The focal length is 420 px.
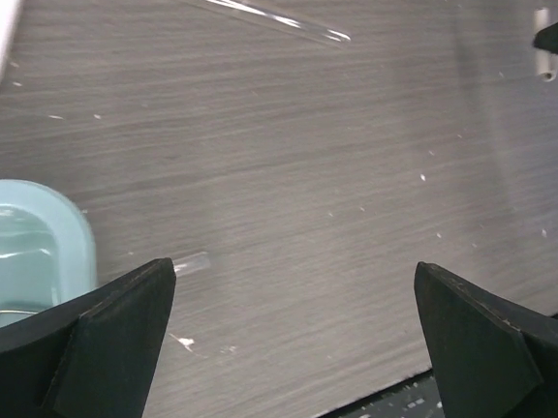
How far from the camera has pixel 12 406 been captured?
0.219 ft

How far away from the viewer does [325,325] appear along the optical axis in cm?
37.7

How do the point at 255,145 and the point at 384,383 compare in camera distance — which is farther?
the point at 384,383

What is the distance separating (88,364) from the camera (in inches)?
3.53

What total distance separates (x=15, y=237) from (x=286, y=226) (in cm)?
20.3

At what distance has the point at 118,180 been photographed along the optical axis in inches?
12.93

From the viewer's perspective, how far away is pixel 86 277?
18.1 centimetres

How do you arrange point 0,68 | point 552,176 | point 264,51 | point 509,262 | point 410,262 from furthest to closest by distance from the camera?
point 552,176, point 509,262, point 410,262, point 264,51, point 0,68

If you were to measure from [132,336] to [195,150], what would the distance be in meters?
0.253

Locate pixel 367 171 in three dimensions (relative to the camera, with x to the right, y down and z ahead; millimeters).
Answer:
(87, -36, 404)

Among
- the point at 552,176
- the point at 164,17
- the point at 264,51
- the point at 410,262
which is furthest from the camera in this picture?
the point at 552,176

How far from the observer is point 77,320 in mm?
88

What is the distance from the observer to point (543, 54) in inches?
19.80

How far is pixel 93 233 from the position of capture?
320mm

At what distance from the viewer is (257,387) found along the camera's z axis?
13.88 inches

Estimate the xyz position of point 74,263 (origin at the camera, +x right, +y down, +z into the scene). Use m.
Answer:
(-0.086, 0.023, 0.181)

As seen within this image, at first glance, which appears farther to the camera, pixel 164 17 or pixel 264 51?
pixel 264 51

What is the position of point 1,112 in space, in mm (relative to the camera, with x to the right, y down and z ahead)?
(-196, -68, 306)

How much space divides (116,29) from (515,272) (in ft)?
1.538

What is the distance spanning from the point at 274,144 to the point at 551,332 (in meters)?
0.313

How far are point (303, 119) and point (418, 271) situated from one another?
0.267m

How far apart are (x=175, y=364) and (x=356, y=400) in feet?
0.559
